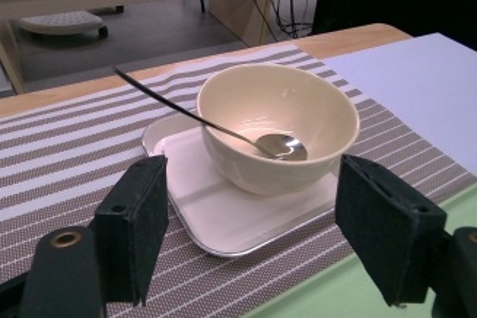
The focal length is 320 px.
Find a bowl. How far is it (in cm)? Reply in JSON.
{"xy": [258, 98], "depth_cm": 28.3}
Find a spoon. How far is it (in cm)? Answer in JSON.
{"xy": [279, 146], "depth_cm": 28.6}
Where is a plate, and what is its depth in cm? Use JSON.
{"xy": [235, 220], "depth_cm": 24.1}
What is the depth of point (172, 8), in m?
2.028
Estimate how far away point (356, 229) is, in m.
0.090
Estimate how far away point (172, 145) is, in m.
0.294
